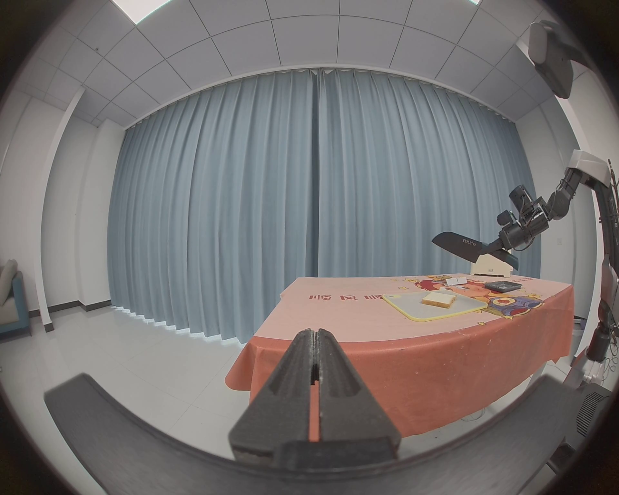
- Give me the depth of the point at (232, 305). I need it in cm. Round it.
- Its depth is about 136 cm.
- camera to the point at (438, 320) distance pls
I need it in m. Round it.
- The point at (438, 320) sits about 0.28 m away.
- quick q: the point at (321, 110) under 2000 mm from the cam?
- Yep
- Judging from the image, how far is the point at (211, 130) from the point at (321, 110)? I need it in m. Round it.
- Around 1.10 m.
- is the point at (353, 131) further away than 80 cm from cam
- Yep
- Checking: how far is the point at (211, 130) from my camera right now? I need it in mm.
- Around 1333 mm.
